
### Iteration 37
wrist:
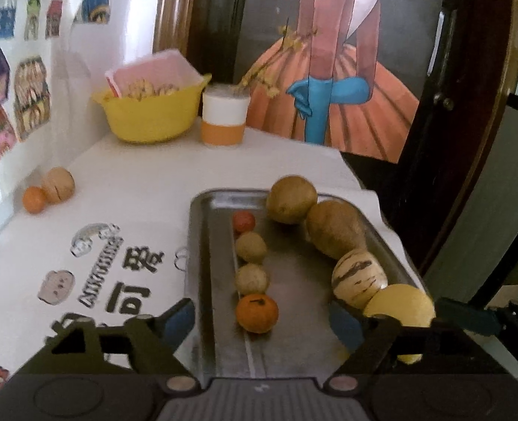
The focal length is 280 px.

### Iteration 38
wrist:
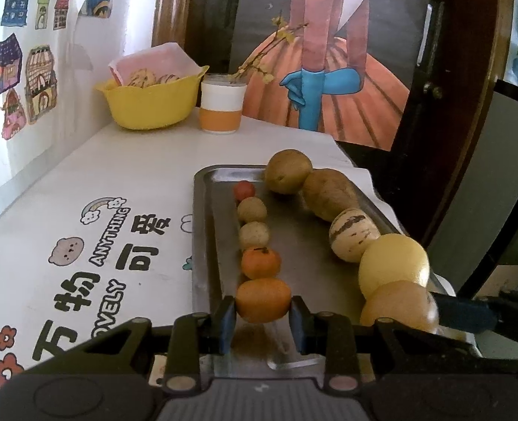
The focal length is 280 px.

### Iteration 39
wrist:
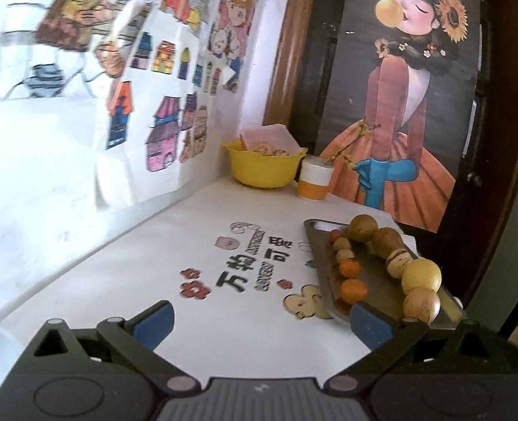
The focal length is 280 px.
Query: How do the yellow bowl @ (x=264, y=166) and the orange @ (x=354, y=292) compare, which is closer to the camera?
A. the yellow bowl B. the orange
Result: B
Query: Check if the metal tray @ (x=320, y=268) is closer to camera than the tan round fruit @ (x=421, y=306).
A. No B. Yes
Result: A
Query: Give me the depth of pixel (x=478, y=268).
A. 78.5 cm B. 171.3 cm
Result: A
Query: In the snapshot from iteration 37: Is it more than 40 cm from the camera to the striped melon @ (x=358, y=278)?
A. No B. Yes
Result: A
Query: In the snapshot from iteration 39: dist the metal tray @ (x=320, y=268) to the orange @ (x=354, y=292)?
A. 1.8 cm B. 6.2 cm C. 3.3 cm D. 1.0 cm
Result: B
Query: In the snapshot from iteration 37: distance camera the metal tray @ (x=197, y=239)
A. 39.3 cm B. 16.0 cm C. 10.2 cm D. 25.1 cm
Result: D
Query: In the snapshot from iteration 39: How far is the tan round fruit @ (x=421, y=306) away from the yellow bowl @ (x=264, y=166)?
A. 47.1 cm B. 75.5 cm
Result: A
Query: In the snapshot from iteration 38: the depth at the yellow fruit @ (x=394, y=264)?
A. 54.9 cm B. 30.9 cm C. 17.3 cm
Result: C
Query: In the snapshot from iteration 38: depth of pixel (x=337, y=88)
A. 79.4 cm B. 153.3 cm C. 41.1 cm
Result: A
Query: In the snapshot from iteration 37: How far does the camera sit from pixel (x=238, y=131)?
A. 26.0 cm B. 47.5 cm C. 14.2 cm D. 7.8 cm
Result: B
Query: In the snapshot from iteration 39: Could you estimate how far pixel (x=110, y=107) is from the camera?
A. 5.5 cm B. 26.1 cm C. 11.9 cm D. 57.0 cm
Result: B
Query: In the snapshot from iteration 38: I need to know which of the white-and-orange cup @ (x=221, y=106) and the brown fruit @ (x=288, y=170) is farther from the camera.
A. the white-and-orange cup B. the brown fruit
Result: A
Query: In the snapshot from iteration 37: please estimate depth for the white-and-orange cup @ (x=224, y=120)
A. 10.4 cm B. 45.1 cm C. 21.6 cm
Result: B
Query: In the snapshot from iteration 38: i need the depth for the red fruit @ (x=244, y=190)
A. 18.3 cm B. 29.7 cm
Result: B
